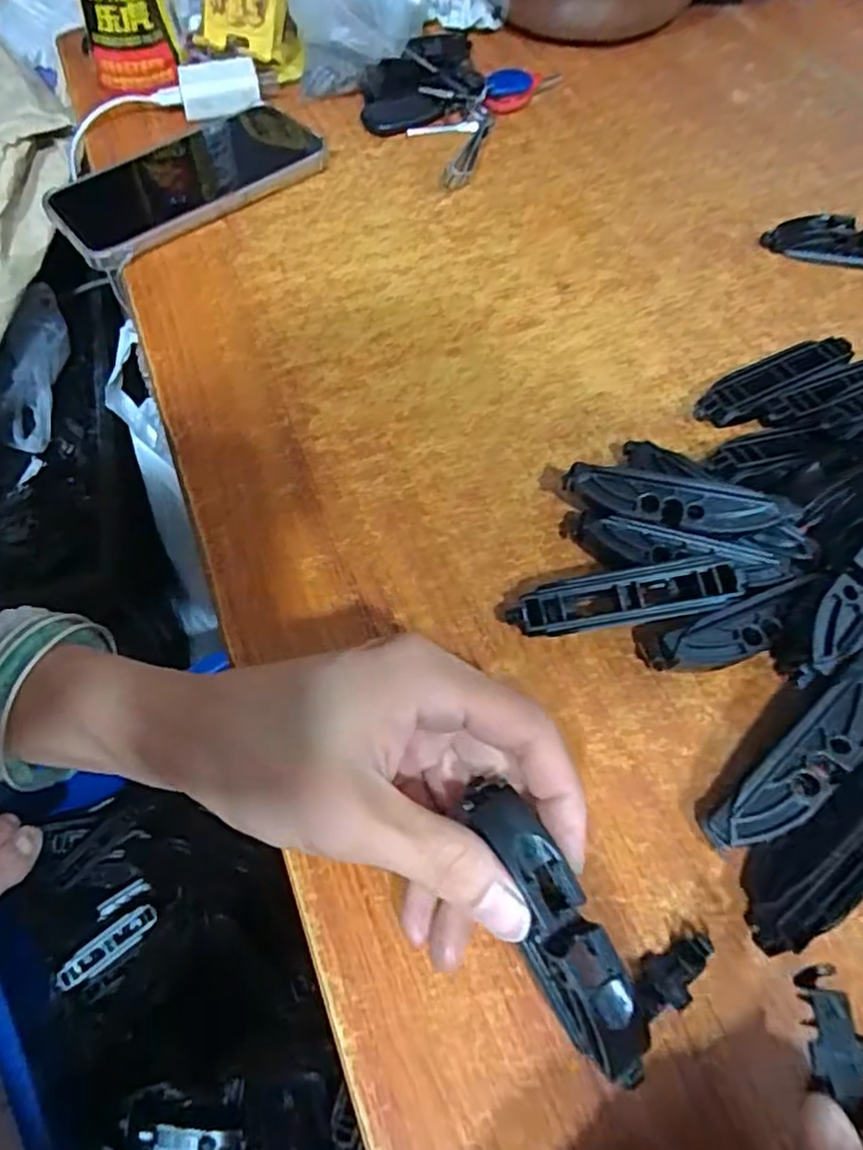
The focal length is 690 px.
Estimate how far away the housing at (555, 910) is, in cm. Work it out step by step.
Opposite edges: (477, 780), (637, 1082)
Physical span ≈ 9.1 cm
Apparent span = √((637 - 477)² + (1082 - 780)²) = 342 px
Distance from the camera = focal length · physical span / apparent span = 690 · 9.1 / 342 = 18.4 cm
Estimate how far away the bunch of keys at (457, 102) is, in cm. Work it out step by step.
Opposite edges: (370, 69), (482, 149)
Physical span ≈ 9.3 cm
Apparent span = √((482 - 370)² + (149 - 69)²) = 138 px
Distance from the camera = focal length · physical span / apparent span = 690 · 9.3 / 138 = 46.5 cm
